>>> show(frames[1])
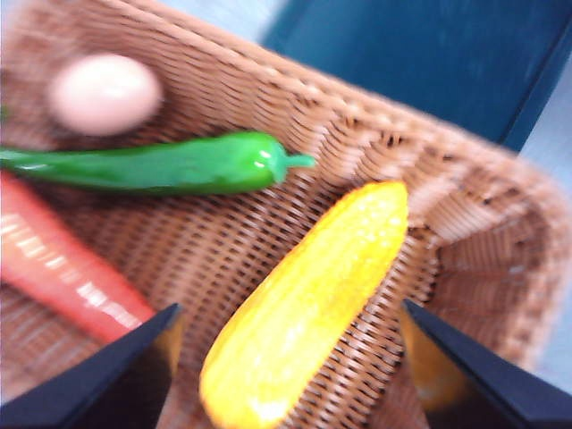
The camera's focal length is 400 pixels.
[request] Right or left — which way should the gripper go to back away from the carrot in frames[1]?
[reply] Right
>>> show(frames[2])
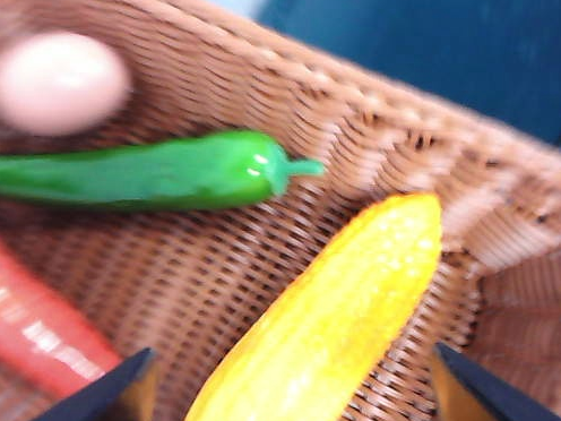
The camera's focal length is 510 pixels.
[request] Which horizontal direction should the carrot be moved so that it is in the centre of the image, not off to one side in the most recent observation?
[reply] Right
